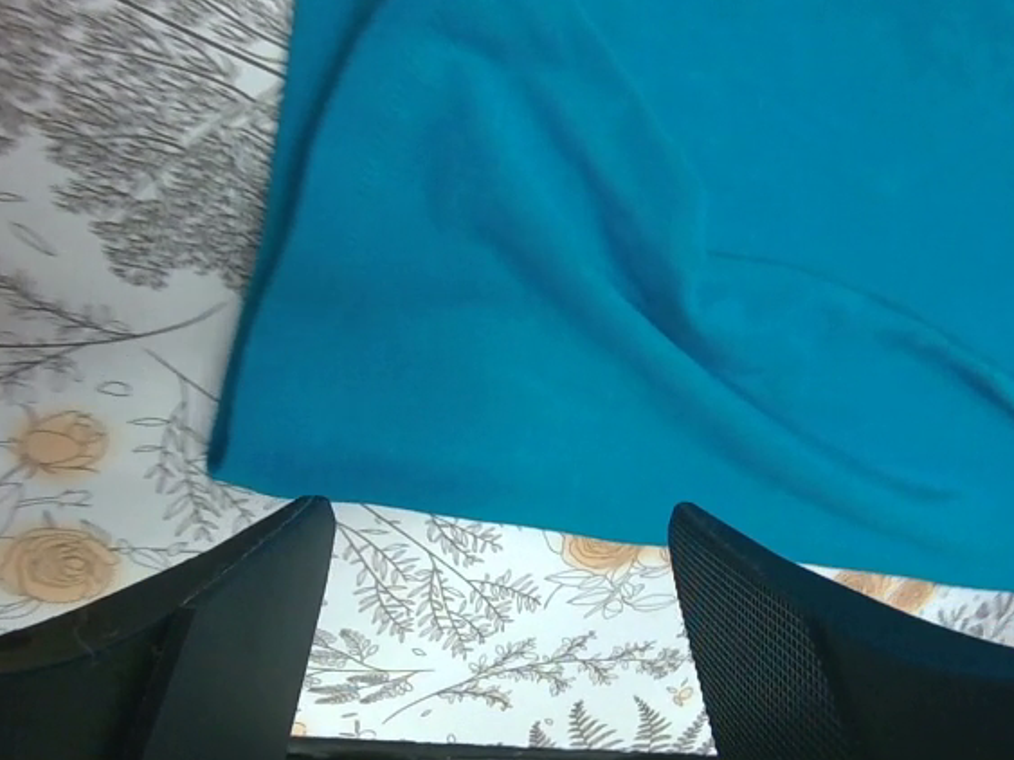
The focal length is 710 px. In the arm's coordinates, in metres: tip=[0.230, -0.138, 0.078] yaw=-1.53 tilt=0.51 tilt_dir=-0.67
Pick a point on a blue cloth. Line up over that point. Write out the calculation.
Blue cloth: pixel (613, 256)
Where the gripper would land: (419, 392)
Gap right in the picture ≈ 0.057 m
Gap up in the picture ≈ 0.035 m
Picture right, in the arm's axes = (cos(yaw), sin(yaw)) = (cos(-1.53), sin(-1.53)) = (0.041, -0.999)
Picture up, in the arm's axes = (-sin(yaw), cos(yaw)) = (0.999, 0.041)
Move = gap right × picture right + gap up × picture up = 0.057 × (0.041, -0.999) + 0.035 × (0.999, 0.041) = (0.037, -0.056) m
Goal = tip + move = (0.230, -0.138) + (0.037, -0.056) = (0.267, -0.194) m
Length of the move = √(0.037² + (-0.056)²) = 0.067 m
Lined up before the move (within 0.02 m)? 0.067 ≥ 0.02, so no
